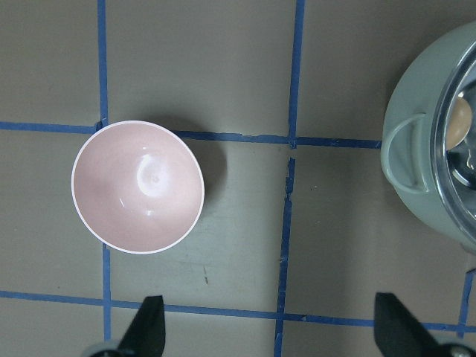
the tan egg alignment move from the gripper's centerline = 20.8 cm to the right; 10.0 cm up
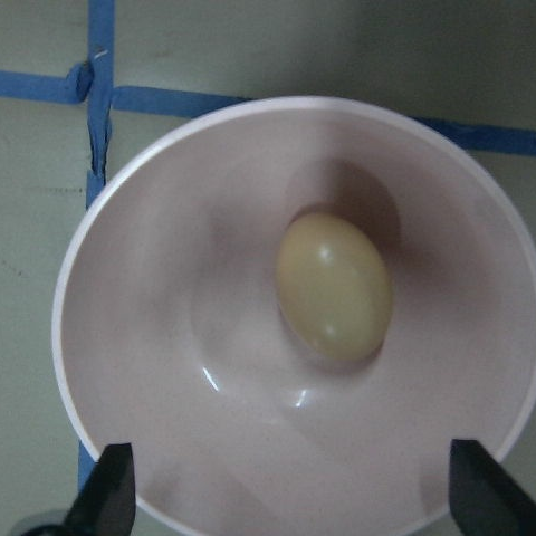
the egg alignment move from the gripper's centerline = 1.6 cm to the right; 4.8 cm up
